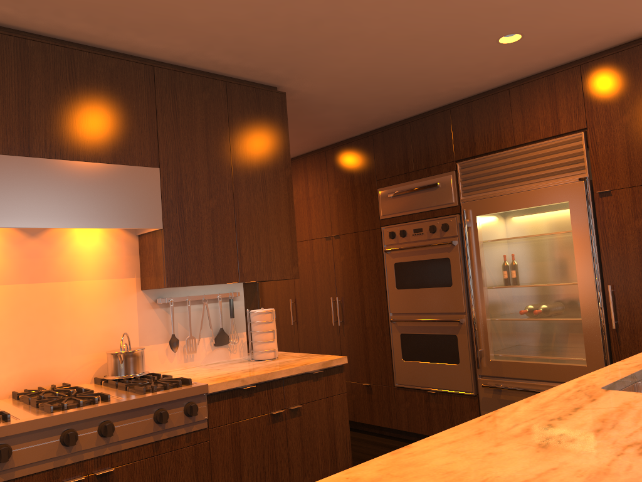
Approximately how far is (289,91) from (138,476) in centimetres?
242

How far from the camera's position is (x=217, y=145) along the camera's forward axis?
124 inches

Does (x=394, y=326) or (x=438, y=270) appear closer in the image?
(x=438, y=270)

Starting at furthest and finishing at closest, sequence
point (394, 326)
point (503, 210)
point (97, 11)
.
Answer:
point (394, 326), point (503, 210), point (97, 11)

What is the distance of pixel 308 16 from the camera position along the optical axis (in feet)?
8.61

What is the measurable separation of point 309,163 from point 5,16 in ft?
10.4

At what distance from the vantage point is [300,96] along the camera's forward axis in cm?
373

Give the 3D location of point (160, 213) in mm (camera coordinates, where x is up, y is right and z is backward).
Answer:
(144, -825, -2864)

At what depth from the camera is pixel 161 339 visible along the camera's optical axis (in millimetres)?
3119

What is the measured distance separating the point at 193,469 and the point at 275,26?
6.88ft

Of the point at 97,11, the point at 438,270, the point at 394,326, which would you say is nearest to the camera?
the point at 97,11

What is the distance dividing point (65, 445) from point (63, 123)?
1.42 m

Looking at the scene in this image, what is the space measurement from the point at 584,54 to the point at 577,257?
1229 millimetres

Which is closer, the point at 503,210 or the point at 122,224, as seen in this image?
the point at 122,224

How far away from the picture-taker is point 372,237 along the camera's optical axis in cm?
470

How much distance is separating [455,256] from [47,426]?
289cm

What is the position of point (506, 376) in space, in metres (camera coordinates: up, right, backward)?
(-0.92, 1.25, -3.76)

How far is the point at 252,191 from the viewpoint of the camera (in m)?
3.27

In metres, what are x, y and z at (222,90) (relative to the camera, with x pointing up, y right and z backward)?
(0.87, -0.57, -3.20)

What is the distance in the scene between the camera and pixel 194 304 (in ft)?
10.8

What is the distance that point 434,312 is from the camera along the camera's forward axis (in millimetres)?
4215

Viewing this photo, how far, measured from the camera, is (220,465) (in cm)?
256

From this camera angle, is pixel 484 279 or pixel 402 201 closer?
pixel 484 279
